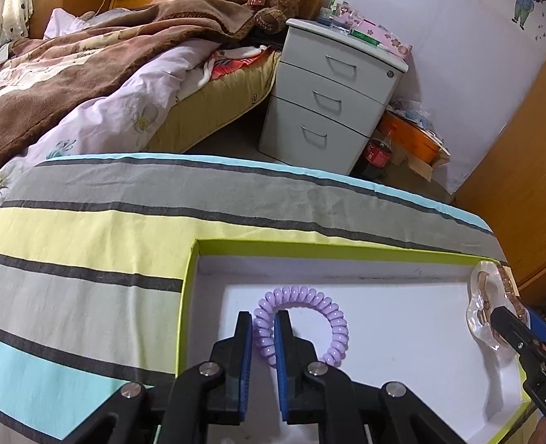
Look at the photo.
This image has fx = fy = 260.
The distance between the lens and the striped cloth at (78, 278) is 11.6 cm.
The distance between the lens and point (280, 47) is 77.2 cm.
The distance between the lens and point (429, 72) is 88.1 cm.
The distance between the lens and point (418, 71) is 90.6 cm.
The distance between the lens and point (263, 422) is 9.4 cm.
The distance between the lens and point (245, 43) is 76.2 cm.
